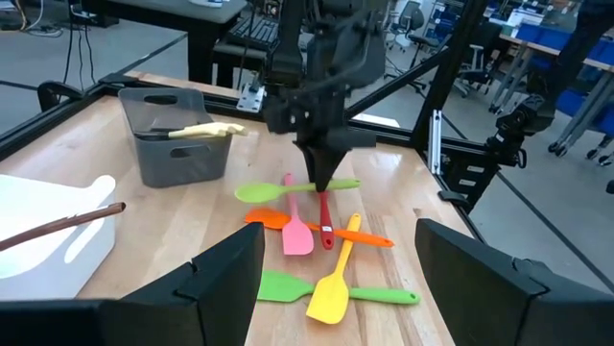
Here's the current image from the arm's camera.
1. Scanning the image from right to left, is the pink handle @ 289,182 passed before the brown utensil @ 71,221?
yes
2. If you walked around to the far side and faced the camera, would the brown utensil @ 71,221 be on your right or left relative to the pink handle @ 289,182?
right
